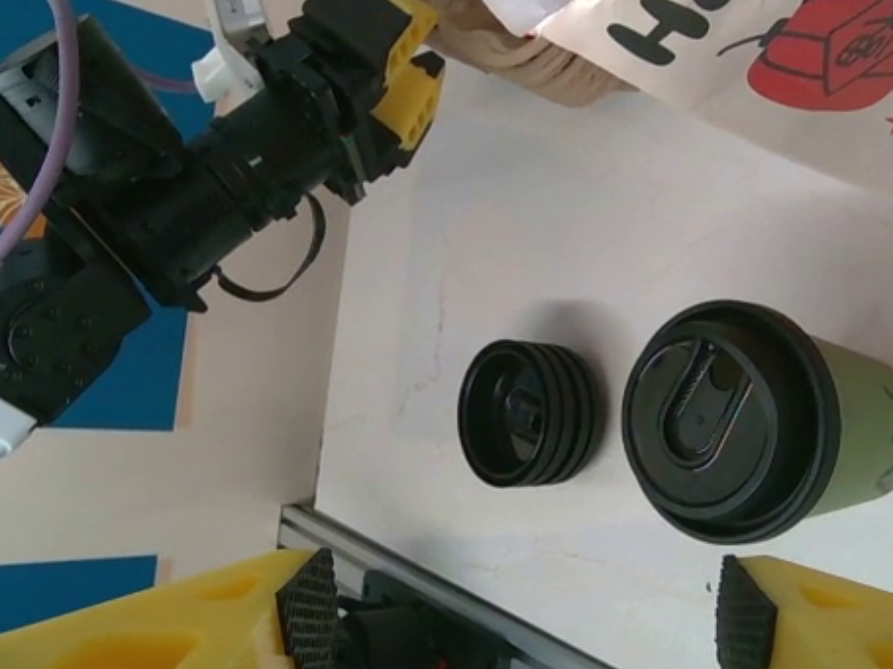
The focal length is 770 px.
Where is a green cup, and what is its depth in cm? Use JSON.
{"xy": [762, 426], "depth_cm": 25.5}
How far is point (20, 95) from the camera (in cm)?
31.2
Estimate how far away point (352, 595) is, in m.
0.705
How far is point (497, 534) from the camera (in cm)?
55.0
